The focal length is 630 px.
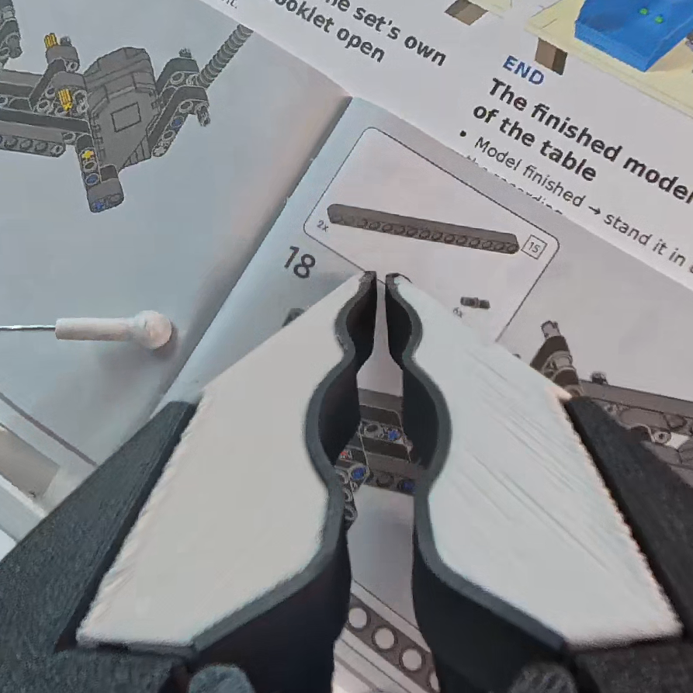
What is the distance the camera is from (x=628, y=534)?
2.86 inches

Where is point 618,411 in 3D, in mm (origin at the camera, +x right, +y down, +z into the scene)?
(64, 15, 141)

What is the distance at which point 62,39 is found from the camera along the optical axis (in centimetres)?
18.1

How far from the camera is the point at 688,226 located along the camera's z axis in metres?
0.14

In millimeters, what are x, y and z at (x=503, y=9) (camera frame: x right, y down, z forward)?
(40, -84, 153)

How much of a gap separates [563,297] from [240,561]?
10.3 centimetres

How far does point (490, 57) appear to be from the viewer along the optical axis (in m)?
0.15

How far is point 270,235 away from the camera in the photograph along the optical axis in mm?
164

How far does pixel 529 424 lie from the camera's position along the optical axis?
0.295 feet

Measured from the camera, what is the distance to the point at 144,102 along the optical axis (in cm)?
17.4

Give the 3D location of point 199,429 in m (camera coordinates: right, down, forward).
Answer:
(-0.021, 0.012, 0.092)

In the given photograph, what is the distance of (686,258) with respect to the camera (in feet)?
0.46

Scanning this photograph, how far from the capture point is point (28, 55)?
0.18 m
